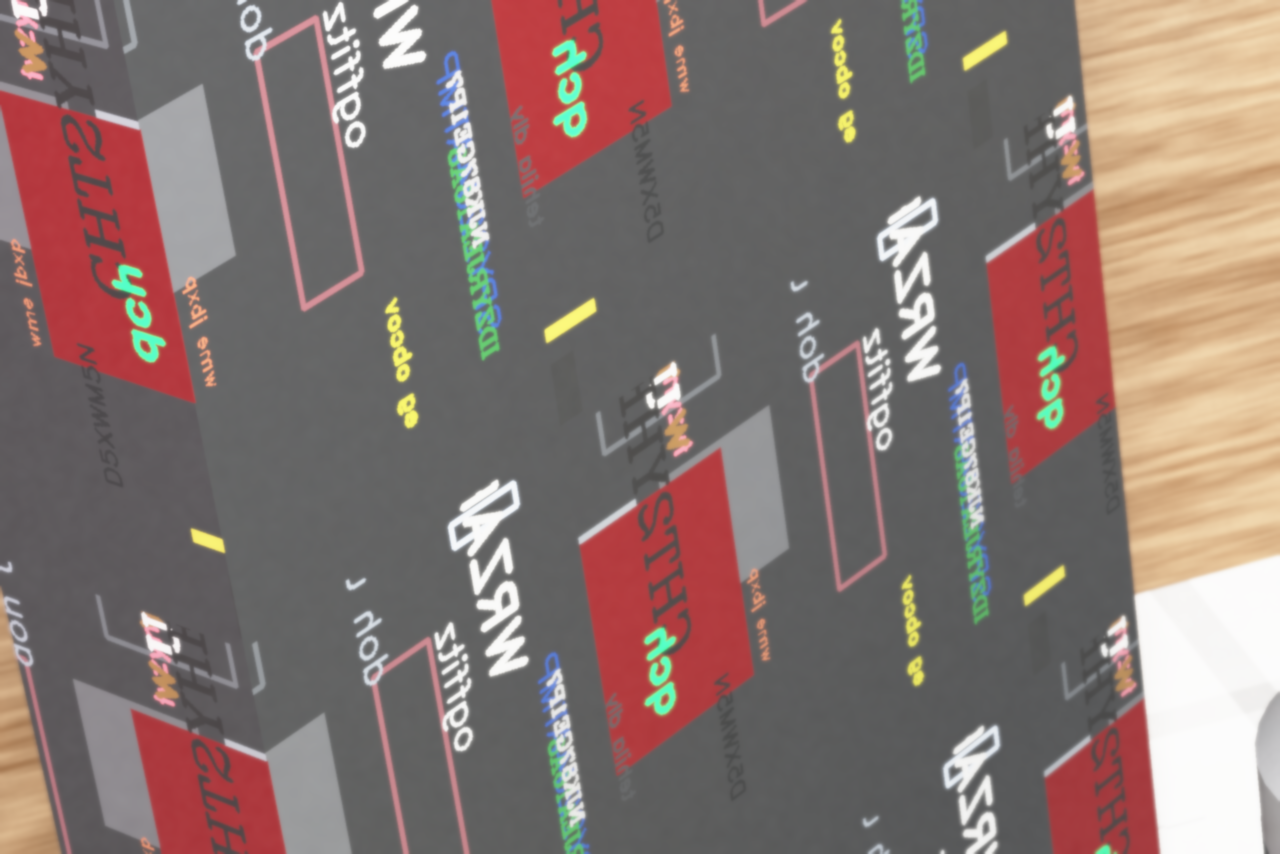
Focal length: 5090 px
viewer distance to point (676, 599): 76 centimetres
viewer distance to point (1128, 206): 113 centimetres
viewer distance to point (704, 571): 76 centimetres
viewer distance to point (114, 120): 65 centimetres
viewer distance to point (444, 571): 71 centimetres
